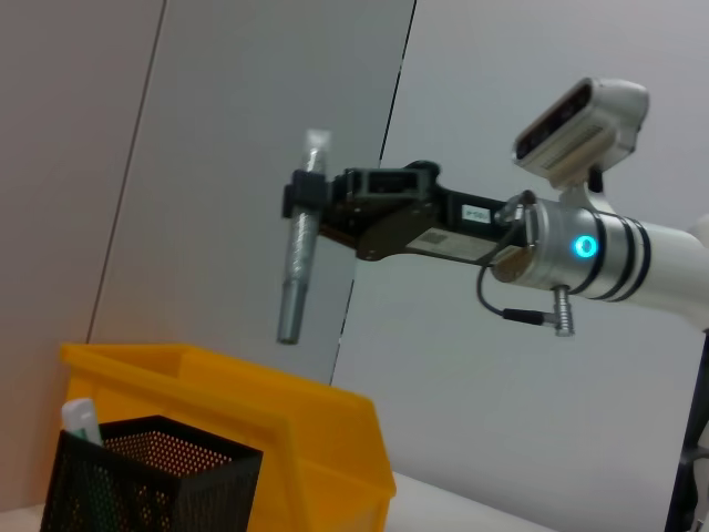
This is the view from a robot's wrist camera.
How far away does the spot at column 554, row 44 sit from the point where this was shot? Reply in plain English.
Answer:
The spot at column 554, row 44 has a depth from the camera of 799 millimetres.
Give the depth of the spot at column 597, row 474 relative to the camera. Reply in plain English.
Answer:
The distance between the lens and the spot at column 597, row 474 is 732 millimetres.
What's the camera's distance to the spot at column 318, row 133? Reply in plain English.
Answer:
The depth of the spot at column 318, row 133 is 727 millimetres.
Of the spot at column 234, row 347 and the spot at column 586, row 71, is the latter farther from the camera?
Answer:
yes
